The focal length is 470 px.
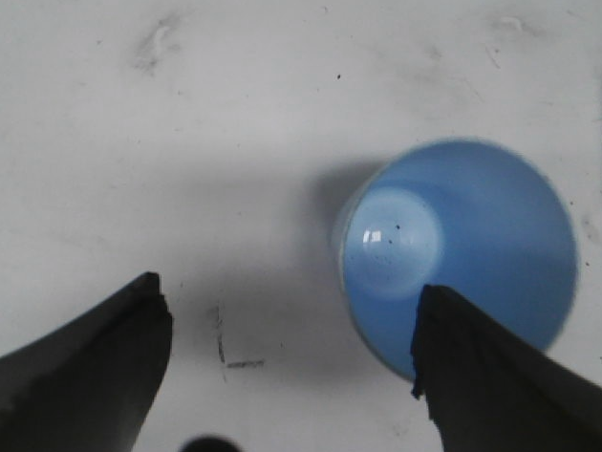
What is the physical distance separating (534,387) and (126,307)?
2.94 inches

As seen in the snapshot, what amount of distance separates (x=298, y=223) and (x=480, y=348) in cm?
13.9

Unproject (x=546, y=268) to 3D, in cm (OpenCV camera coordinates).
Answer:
(8.6, 1.5, 16.7)

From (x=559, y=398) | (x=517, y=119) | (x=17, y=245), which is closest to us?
(x=559, y=398)

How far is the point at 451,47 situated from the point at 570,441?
20.3cm

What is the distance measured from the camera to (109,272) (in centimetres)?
21.3

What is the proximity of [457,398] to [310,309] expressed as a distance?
12.7 centimetres

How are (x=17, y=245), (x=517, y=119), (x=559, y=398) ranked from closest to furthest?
1. (x=559, y=398)
2. (x=17, y=245)
3. (x=517, y=119)

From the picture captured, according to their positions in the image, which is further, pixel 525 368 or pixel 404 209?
pixel 404 209

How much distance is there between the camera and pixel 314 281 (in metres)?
0.22

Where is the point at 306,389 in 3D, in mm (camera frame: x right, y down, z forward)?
(2, 76, 222)

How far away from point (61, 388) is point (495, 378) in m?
0.07

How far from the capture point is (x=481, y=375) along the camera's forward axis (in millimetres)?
89

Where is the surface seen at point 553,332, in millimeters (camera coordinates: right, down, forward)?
(83, 35, 156)

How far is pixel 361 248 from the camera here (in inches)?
8.81

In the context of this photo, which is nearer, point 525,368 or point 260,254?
point 525,368

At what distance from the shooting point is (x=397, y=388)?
227 mm

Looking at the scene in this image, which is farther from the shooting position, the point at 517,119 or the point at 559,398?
the point at 517,119

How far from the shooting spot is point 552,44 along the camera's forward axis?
9.16 inches

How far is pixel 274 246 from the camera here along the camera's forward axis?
0.722ft

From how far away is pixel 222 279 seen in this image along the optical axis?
0.714 ft

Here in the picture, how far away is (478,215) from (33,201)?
0.19m

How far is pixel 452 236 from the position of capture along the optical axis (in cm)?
21.6
